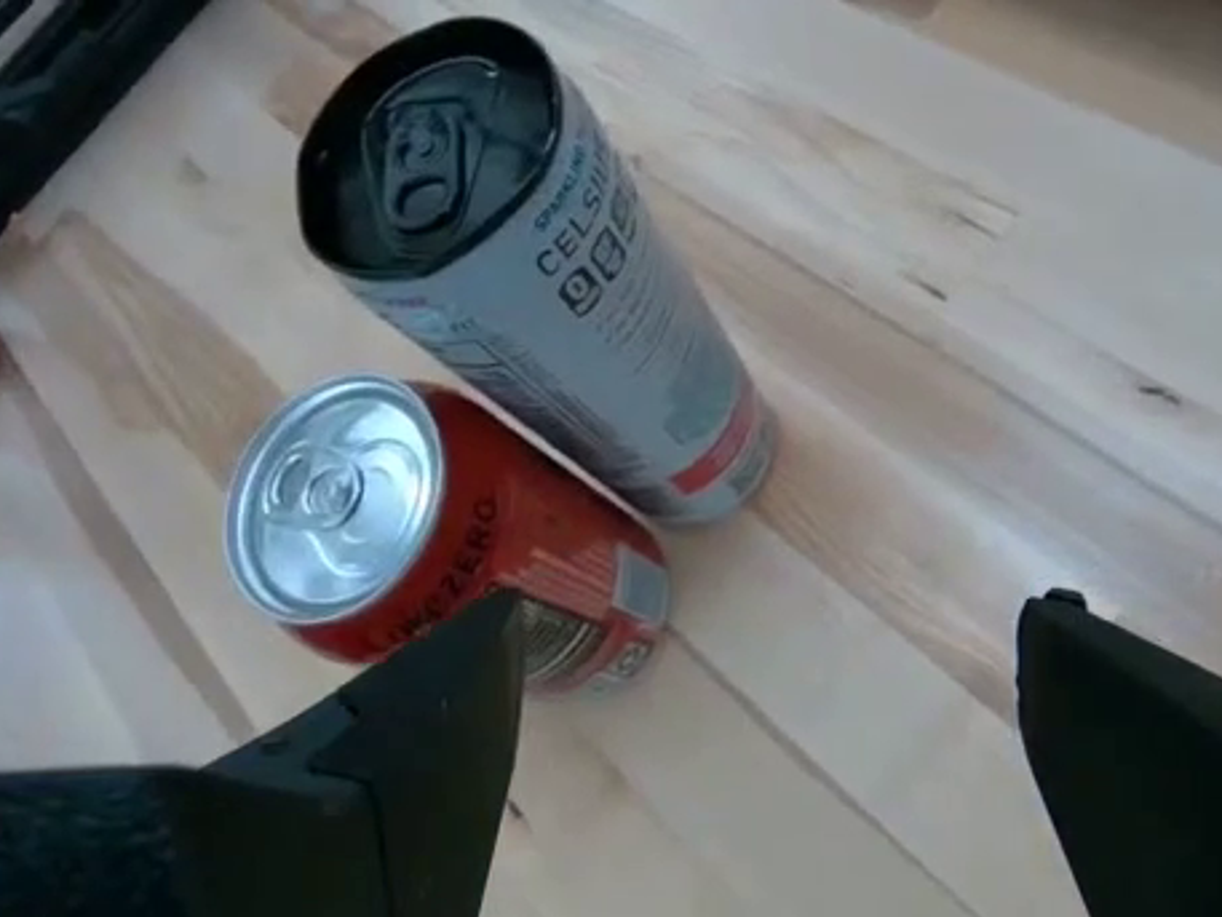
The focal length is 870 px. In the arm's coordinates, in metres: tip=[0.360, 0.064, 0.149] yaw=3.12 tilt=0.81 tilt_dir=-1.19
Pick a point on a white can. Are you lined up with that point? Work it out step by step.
White can: at (477, 223)
Where the gripper would land, going straight down: (948, 737)
Offset right in the image ≈ -0.053 m
Offset up in the image ≈ 0.075 m
Image right, in the arm's axes = (cos(yaw), sin(yaw)) = (cos(3.12), sin(3.12)) = (-1.000, 0.022)
Image up, in the arm's axes = (-sin(yaw), cos(yaw)) = (-0.022, -1.000)
Move = offset right * image right + offset up * image up = -0.053 * (-1.000, 0.022) + 0.075 * (-0.022, -1.000) = (0.051, -0.076) m
Target = tip + move = (0.360, 0.064) + (0.051, -0.076) = (0.411, -0.012) m
Length of the move = sqrt(0.051^2 + (-0.076)^2) = 0.092 m
Lined up (within 0.02 m)? 0.092 >= 0.02, so no
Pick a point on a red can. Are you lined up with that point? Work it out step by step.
Red can: at (405, 511)
Where the gripper would land, going straight down: (948, 737)
Offset right in the image ≈ -0.086 m
Offset up in the image ≈ 0.035 m
Image right, in the arm's axes = (cos(yaw), sin(yaw)) = (cos(3.12), sin(3.12)) = (-1.000, 0.022)
Image up, in the arm's axes = (-sin(yaw), cos(yaw)) = (-0.022, -1.000)
Move = offset right * image right + offset up * image up = -0.086 * (-1.000, 0.022) + 0.035 * (-0.022, -1.000) = (0.085, -0.037) m
Target = tip + move = (0.360, 0.064) + (0.085, -0.037) = (0.445, 0.027) m
Length of the move = sqrt(0.085^2 + (-0.037)^2) = 0.093 m
Lined up (within 0.02 m)? 0.093 >= 0.02, so no
